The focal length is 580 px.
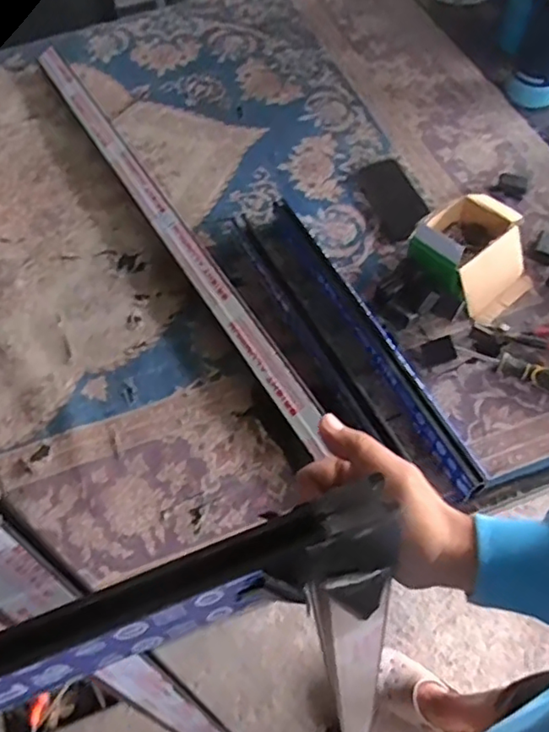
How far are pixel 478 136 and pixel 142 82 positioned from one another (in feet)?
2.12

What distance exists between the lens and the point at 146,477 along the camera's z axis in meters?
0.74

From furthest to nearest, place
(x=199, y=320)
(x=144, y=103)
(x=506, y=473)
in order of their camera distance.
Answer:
(x=144, y=103), (x=199, y=320), (x=506, y=473)

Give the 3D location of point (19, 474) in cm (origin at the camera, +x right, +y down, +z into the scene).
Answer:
(-32.9, 14.0, 75.0)

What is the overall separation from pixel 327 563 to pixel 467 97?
39.00 inches

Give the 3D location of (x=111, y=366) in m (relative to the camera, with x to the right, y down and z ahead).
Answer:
(-0.230, 0.001, 0.823)

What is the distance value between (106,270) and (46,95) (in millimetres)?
454

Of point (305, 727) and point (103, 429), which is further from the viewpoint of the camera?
point (305, 727)

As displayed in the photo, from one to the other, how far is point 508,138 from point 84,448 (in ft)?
2.83

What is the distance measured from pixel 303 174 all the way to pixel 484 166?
0.990 ft

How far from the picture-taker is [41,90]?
111.6cm

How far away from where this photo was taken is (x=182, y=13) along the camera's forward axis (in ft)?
4.07

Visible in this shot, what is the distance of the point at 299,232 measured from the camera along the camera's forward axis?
86.3cm

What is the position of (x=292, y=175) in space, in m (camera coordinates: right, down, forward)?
(0.031, -0.326, 0.995)

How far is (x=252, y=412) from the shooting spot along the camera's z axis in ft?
2.53

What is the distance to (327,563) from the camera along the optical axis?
35.8cm

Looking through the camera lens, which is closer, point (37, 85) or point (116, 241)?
point (116, 241)

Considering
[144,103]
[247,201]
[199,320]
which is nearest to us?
[199,320]

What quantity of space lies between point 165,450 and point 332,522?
470mm

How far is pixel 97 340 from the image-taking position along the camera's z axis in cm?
84.6

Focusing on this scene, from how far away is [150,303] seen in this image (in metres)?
0.88

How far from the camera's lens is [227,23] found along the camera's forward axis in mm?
1216

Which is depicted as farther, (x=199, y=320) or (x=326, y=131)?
(x=326, y=131)
